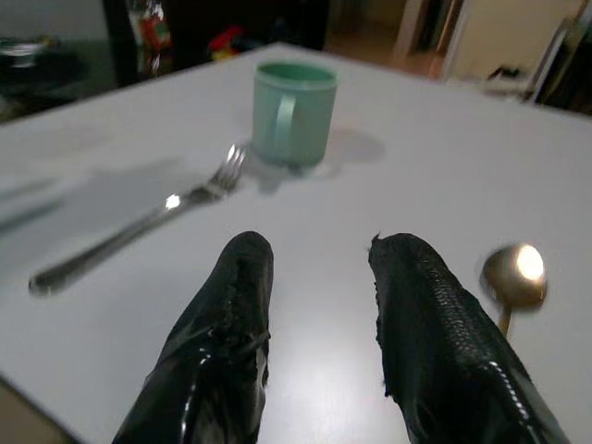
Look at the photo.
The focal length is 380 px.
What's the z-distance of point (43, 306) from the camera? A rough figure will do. 23 cm
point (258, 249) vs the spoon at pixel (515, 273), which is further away the spoon at pixel (515, 273)
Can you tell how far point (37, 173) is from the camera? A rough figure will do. 34 cm
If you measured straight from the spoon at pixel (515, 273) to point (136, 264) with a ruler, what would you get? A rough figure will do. 27 cm
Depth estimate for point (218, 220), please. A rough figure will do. 31 cm
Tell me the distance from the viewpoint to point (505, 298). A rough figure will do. 26 cm
